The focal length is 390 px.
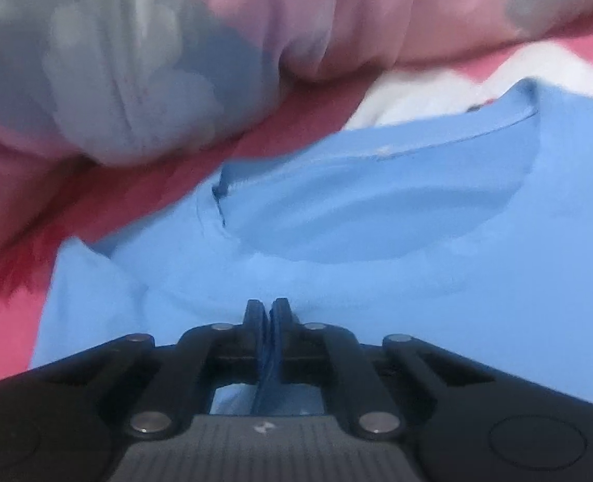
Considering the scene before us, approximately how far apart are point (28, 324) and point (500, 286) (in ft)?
0.930

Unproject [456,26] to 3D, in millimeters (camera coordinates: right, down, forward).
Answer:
(110, -140, 215)

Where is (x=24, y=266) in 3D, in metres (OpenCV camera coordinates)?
(-0.229, 0.025, 0.272)

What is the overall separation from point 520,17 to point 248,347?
273 millimetres

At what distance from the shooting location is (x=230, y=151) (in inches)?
9.79

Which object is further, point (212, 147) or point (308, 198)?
point (212, 147)

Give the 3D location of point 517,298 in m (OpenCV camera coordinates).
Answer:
(0.082, 0.022, 0.126)

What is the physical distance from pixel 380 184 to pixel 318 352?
0.360 feet

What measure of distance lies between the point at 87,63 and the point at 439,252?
19.1 centimetres

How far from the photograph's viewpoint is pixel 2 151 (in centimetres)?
20.1

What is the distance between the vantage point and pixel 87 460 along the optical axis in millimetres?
42

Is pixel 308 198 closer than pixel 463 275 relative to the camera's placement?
No

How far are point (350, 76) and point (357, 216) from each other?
12.5cm

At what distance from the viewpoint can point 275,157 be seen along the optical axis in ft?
0.730

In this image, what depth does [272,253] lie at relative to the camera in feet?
0.604

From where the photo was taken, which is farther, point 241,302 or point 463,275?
point 241,302

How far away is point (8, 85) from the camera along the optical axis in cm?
15.1

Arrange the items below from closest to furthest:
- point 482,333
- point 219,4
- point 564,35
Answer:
point 482,333
point 219,4
point 564,35

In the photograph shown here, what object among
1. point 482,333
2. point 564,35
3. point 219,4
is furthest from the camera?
point 564,35

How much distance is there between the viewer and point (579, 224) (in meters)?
0.129

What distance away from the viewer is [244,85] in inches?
8.37

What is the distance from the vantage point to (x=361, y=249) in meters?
0.169

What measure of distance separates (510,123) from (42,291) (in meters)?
0.320
